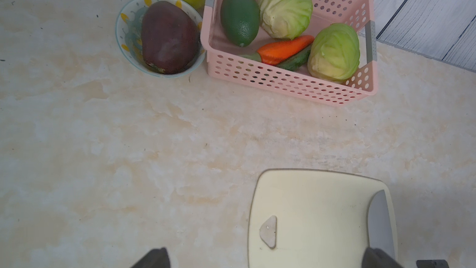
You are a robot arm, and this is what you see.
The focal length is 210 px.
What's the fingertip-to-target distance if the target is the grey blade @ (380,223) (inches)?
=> 15.7
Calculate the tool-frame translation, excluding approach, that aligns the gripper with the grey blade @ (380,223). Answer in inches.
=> 9.3 right, then 9.3 down
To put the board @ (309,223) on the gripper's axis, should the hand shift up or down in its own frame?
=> down
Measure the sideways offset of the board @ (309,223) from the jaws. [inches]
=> 3.5 right
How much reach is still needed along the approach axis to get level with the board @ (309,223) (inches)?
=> 7.3
